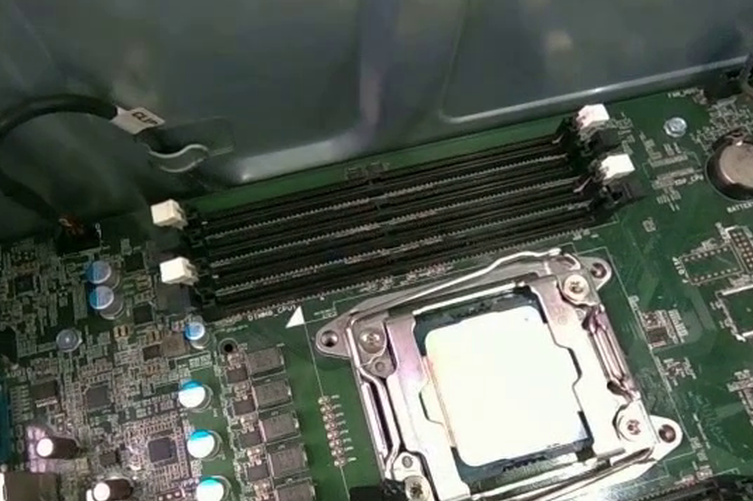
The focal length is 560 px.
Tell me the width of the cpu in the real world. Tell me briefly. 4.4 centimeters or so.
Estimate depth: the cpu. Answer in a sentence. I'd say 17.0 centimeters.
